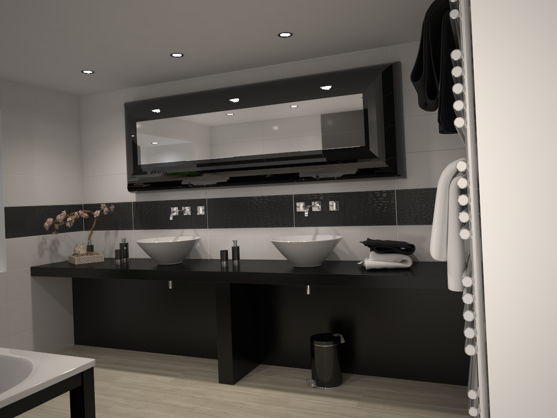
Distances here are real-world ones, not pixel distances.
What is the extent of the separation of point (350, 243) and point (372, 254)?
521 millimetres

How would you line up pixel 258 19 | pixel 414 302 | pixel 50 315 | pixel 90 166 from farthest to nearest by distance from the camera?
pixel 90 166 → pixel 50 315 → pixel 414 302 → pixel 258 19

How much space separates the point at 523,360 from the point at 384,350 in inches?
121

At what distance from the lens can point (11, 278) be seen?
4.24 meters

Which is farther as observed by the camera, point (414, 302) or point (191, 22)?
point (414, 302)

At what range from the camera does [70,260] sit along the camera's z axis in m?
4.61

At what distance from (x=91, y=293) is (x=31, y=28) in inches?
104

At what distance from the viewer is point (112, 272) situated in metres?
4.04

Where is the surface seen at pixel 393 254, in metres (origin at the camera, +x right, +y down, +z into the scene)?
(0.81, 0.43, 3.38)

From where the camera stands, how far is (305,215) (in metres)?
3.78

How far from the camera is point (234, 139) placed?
13.2ft

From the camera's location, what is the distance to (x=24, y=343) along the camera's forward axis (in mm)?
4329

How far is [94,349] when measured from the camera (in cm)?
465

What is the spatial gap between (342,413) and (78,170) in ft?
11.6

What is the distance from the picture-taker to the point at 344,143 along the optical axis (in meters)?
3.65

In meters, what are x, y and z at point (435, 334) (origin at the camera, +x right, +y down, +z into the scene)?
(1.13, 1.02, 3.47)

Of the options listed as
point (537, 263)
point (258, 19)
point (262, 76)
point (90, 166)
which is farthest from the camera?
point (90, 166)

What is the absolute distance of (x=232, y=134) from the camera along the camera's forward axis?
403 centimetres

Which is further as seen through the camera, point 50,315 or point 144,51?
point 50,315

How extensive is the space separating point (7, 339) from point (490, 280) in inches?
177

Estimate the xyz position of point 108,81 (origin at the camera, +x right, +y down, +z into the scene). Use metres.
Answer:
(-1.58, -1.04, 4.47)

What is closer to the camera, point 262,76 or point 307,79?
point 307,79

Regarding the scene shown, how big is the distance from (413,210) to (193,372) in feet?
7.15
